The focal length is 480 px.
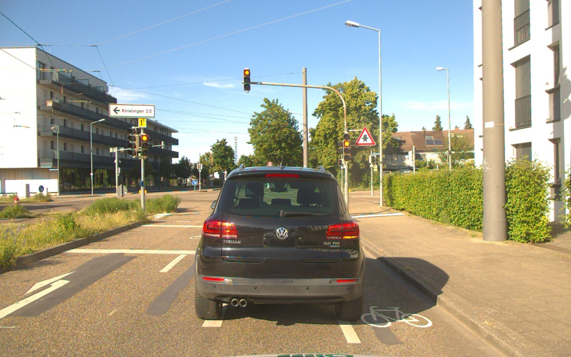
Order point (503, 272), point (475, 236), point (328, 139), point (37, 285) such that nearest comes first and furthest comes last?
point (37, 285) → point (503, 272) → point (475, 236) → point (328, 139)

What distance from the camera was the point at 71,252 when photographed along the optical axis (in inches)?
390

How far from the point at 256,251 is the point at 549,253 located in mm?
6572

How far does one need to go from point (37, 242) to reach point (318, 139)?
42720 millimetres

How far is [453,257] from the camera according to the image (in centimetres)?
876

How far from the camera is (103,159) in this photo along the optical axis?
7454 centimetres

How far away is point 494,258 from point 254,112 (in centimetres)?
6187

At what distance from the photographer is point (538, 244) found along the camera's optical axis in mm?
9989

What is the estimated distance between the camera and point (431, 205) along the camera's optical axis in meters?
16.2

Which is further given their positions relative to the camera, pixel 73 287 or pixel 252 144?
pixel 252 144

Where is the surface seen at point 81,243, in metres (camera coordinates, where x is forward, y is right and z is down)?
(10.84, -4.72, 1.45)

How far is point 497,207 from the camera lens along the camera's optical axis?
10748 mm

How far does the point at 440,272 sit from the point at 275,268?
145 inches

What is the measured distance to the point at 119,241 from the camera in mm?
11668

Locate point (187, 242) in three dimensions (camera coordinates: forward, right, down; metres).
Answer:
(11.66, -2.50, 1.56)

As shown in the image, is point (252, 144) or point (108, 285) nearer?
point (108, 285)

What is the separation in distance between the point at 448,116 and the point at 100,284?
2841 centimetres

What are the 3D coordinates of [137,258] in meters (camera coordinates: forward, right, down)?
(9.26, -2.94, 1.52)

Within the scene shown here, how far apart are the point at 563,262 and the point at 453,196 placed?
6.48 metres

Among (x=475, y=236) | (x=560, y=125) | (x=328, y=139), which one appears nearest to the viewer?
(x=475, y=236)

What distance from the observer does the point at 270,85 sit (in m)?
19.6

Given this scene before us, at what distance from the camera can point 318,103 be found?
166ft
